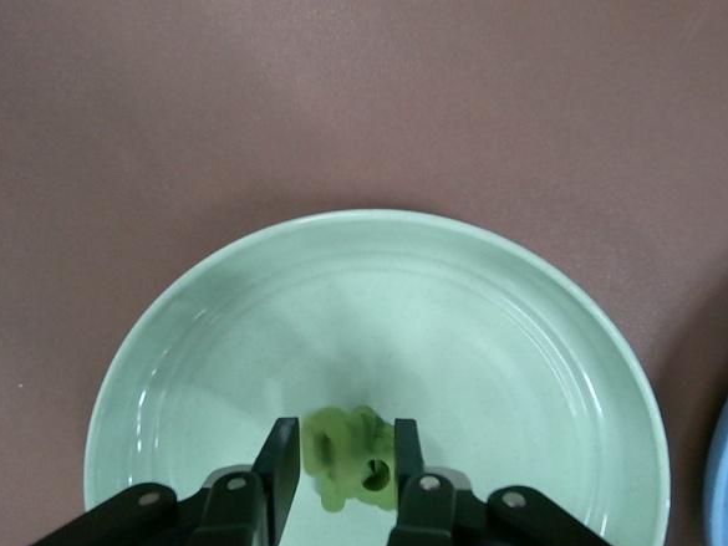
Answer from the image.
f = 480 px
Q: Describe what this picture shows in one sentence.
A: A black two-fingered gripper is around a small, bumpy green object over a pale green plate on a brownish surface, with the edge of something blue at the right.
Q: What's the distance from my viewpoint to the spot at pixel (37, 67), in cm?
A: 17.6 cm
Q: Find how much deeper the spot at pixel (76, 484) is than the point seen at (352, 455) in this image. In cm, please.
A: 3.2 cm
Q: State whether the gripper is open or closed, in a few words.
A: Partly open, around an object
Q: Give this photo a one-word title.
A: Grasp
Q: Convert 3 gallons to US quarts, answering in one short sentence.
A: Three US gallons is 12 quarts.
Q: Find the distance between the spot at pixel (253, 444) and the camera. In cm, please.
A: 18.4 cm
